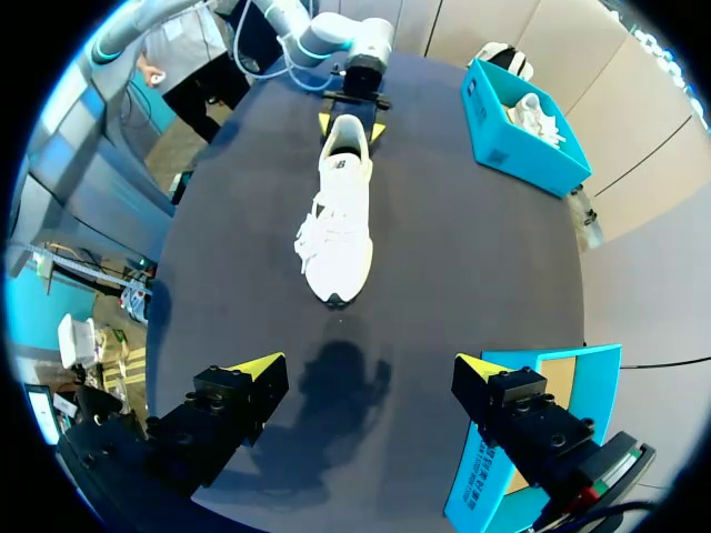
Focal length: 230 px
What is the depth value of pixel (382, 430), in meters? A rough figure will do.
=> I'd estimate 0.31 m.
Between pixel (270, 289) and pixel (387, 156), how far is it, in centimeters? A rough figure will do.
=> Around 34 cm, point to point.
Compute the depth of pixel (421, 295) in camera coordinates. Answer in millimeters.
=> About 372 mm from the camera.
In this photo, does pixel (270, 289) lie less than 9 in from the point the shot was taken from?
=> No
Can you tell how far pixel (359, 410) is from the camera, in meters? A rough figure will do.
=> 0.32 m from the camera.
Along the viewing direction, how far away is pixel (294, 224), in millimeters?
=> Around 381 mm.
